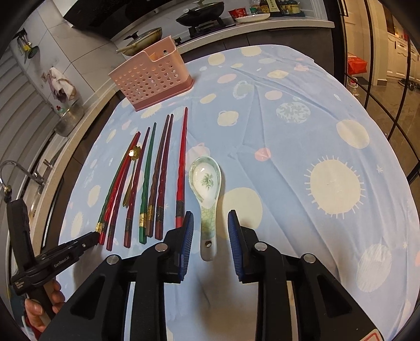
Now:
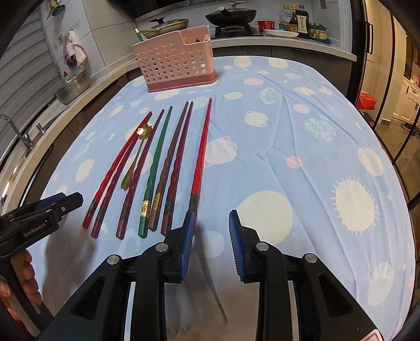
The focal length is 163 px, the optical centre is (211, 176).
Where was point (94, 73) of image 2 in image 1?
[86, 100]
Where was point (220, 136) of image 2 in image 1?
[196, 144]
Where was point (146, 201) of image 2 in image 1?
[142, 214]
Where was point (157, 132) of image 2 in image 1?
[146, 150]
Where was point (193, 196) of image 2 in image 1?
[179, 203]
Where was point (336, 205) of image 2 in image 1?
[311, 189]
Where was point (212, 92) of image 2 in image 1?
[189, 99]
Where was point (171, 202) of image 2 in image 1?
[160, 211]
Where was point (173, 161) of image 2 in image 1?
[159, 176]
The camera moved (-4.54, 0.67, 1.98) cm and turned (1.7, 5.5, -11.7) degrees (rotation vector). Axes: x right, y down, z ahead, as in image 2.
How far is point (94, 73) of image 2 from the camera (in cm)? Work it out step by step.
Match in image 1: (86, 100)
Lens distortion: too large to triangulate
Depth: about 68.2 cm
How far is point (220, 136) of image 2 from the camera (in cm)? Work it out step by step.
Match in image 1: (196, 144)
Lens distortion: small
Corrected for the turn = (196, 144) rotated by (-1.7, -5.5, 11.7) degrees = (187, 145)
Shift in x = 187 - 220 = -33 px
Pixels from centre = 187 - 211 = -24 px
Depth = (focal length * move right - pixels from centre * move ahead) / shift = (163 * (-4.54) - (-24) * 1.98) / (-33) = (-740.02 - (-47.52)) / (-33) = -692.5 / (-33) = 21.0 cm
